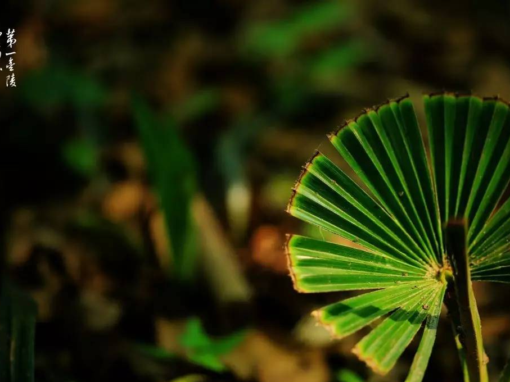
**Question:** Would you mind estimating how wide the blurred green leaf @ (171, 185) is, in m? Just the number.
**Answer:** 0.026

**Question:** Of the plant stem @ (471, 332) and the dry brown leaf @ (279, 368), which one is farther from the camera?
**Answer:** dry brown leaf

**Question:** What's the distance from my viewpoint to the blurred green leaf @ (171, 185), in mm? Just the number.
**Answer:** 483

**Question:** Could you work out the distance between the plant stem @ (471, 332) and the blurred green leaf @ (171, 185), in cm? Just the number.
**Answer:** 24.7

